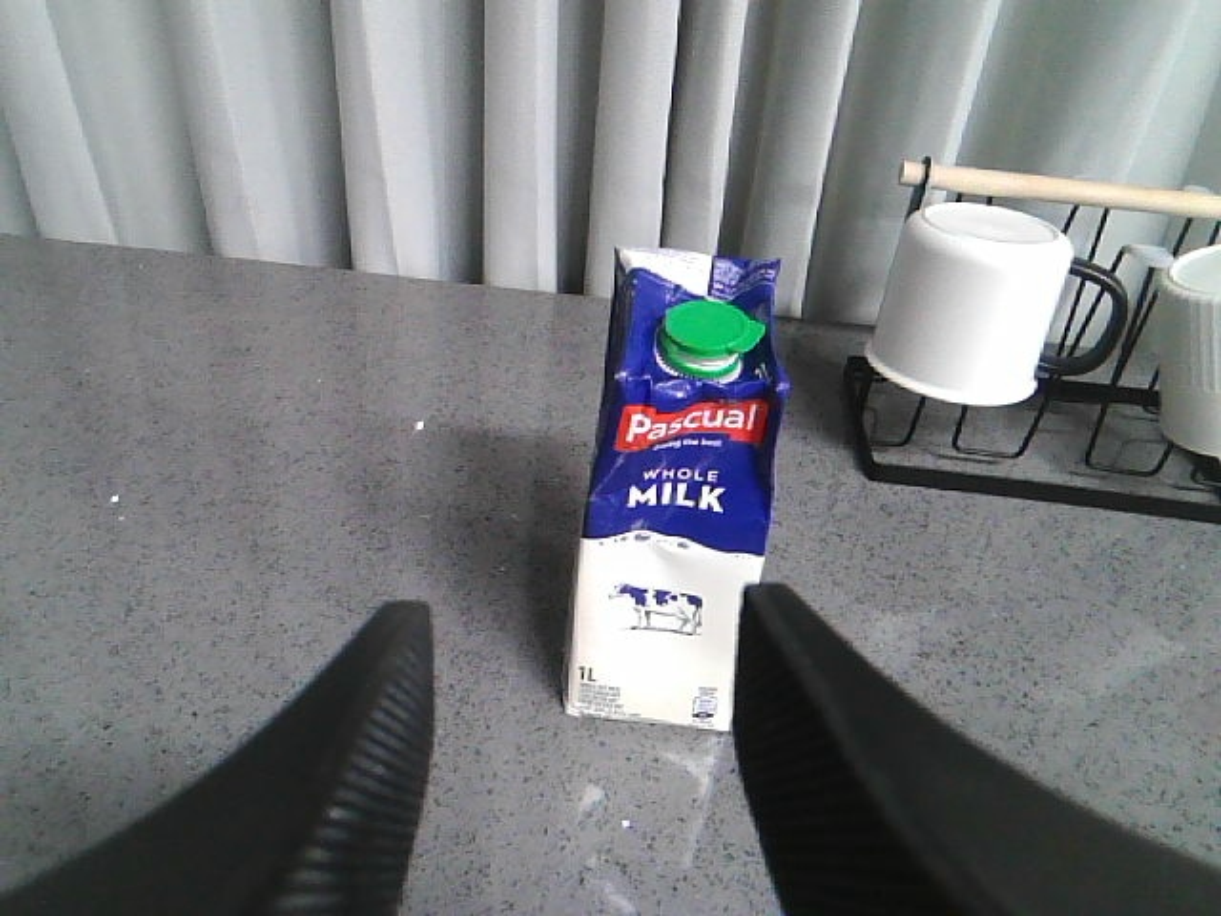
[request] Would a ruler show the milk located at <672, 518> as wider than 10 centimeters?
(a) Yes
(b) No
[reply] (b) No
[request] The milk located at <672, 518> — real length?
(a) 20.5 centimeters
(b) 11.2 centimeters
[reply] (a) 20.5 centimeters
